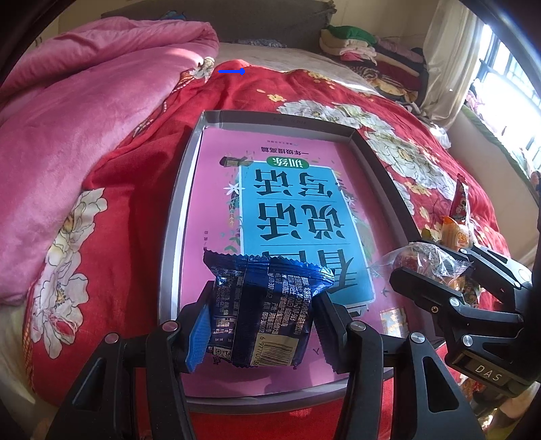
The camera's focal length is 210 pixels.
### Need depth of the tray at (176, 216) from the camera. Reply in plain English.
The estimated depth of the tray at (176, 216) from the camera is 153 millimeters.

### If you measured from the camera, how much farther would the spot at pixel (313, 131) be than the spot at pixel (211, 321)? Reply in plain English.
The difference in camera distance, the spot at pixel (313, 131) minus the spot at pixel (211, 321), is 175 millimeters.

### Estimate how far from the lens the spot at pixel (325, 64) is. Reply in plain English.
The range from the camera to the spot at pixel (325, 64) is 843 millimeters.

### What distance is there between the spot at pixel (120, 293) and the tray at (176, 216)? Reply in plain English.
distance from the spot at pixel (120, 293) to the tray at (176, 216) is roughly 80 millimeters

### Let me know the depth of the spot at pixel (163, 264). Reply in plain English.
The depth of the spot at pixel (163, 264) is 122 millimeters.

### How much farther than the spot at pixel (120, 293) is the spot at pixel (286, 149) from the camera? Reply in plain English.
Taking the spot at pixel (120, 293) as the reference, the spot at pixel (286, 149) is farther away by 116 millimeters.

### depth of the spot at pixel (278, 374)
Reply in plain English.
Judging by eye, the spot at pixel (278, 374) is 119 millimeters from the camera.

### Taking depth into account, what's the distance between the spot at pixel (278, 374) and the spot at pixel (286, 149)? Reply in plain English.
The estimated distance from the spot at pixel (286, 149) to the spot at pixel (278, 374) is 240 millimeters.

